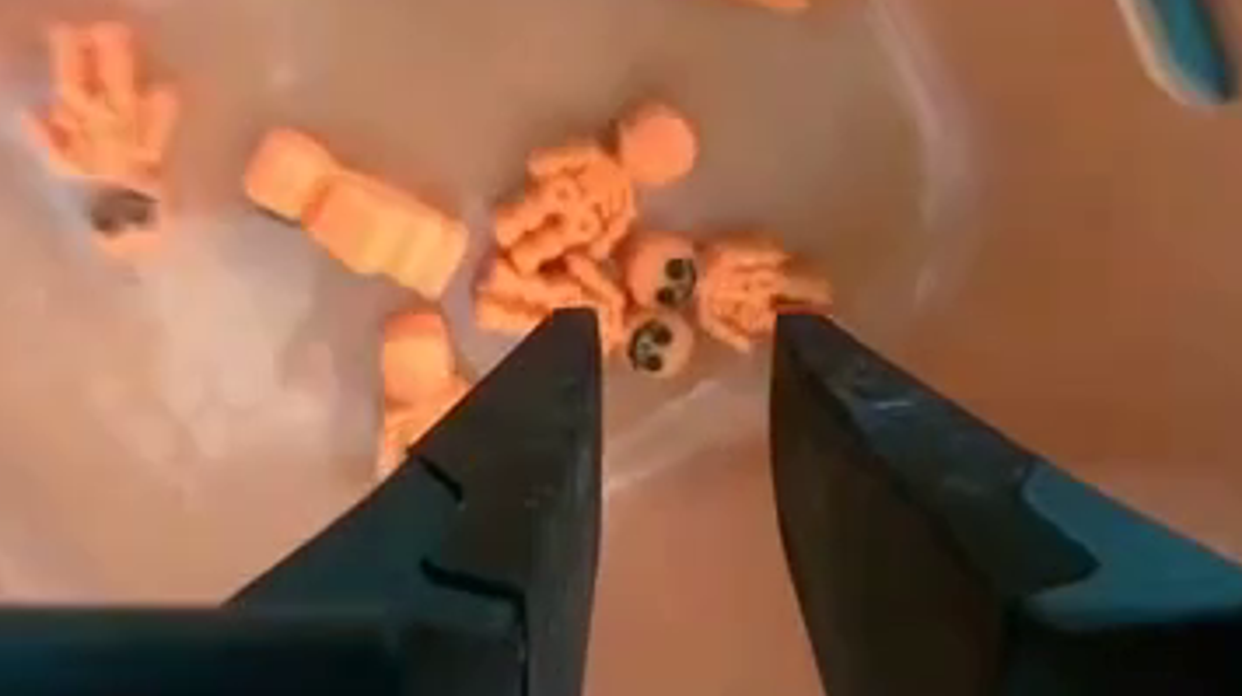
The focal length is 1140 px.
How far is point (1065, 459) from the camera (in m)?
0.158
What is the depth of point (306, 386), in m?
0.186
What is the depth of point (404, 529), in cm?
6.5
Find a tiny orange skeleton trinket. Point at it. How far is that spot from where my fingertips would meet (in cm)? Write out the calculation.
Where the fingertips would meet: pixel (709, 380), depth ~ 10.9 cm
Tiny orange skeleton trinket: pixel (99, 134), depth ~ 16.5 cm
Forward = object depth - fingertip depth = 16.5 - 10.9 = 5.6 cm
Right of the fingertips ~ -8.3 cm
Down from the fingertips ~ -2.6 cm
Total distance = sqrt(forward**2 + right**2 + down**2) = sqrt(5.6**2 + (-8.3)**2 + (-2.6)**2) = 10.3 cm
